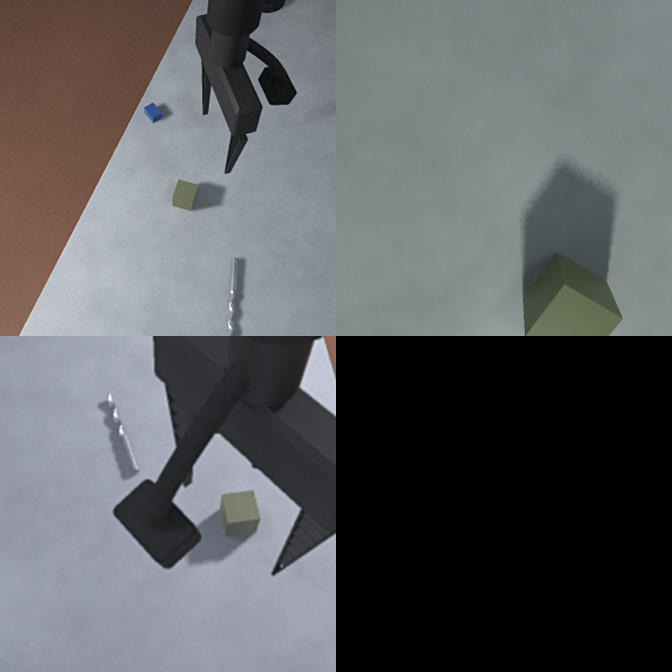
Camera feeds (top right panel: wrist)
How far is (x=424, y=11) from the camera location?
7.61 inches

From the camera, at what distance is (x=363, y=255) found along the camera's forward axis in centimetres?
22.6

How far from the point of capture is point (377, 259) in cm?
22.7

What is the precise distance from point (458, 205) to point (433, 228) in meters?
0.019

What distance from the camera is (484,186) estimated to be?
21.5 cm

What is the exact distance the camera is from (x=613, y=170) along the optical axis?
0.212m

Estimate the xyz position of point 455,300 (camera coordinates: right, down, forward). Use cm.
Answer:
(-2.7, 7.5, 23.2)

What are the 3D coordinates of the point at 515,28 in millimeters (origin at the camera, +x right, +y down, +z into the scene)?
(6, -66, 195)

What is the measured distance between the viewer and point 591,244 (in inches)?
8.76

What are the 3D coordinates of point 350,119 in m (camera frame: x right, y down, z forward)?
(-0.077, -0.024, 0.207)

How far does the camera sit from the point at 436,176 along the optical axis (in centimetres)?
21.4

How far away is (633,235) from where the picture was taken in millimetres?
221

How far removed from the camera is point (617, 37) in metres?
0.195
